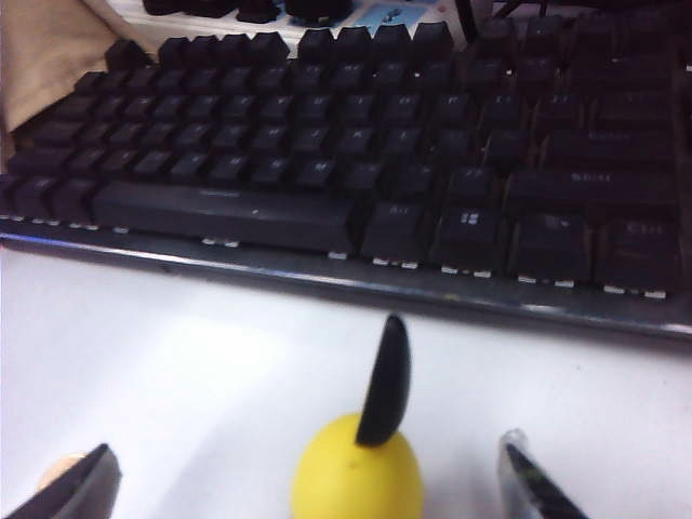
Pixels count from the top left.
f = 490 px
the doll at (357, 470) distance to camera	98 millimetres.
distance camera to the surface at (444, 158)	171 millimetres.
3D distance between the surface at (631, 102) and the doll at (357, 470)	152 millimetres.
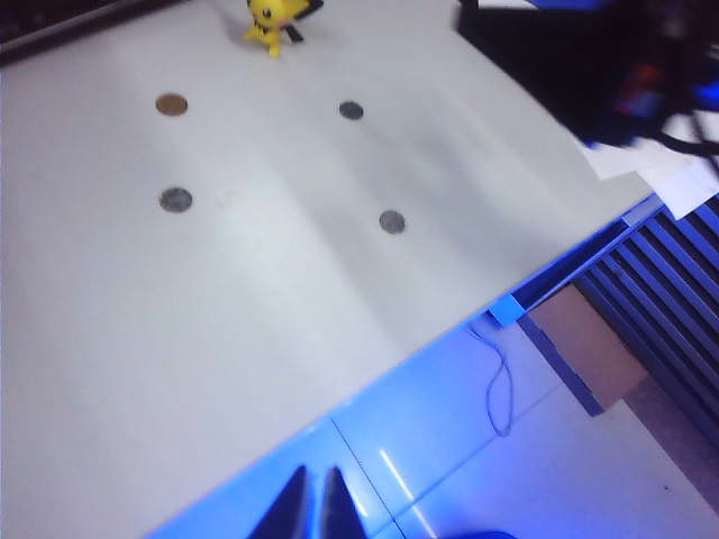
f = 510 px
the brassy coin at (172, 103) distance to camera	354 millimetres.
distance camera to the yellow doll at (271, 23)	374 millimetres.
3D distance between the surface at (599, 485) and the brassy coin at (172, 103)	1072 millimetres.
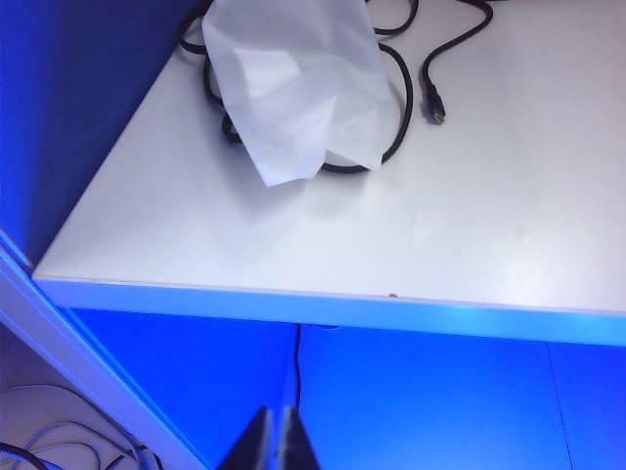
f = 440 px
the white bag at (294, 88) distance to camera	237 millimetres.
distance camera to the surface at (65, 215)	237 millimetres.
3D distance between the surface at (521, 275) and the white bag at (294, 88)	146 millimetres.
